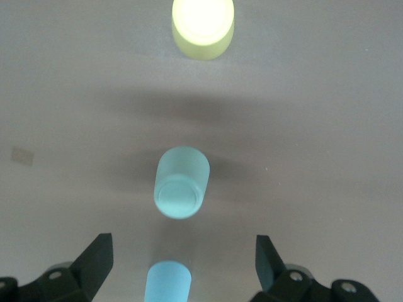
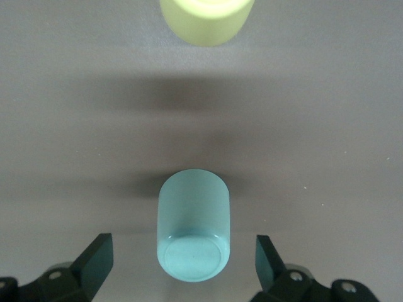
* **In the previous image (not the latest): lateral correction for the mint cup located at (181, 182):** Left by 1 cm.
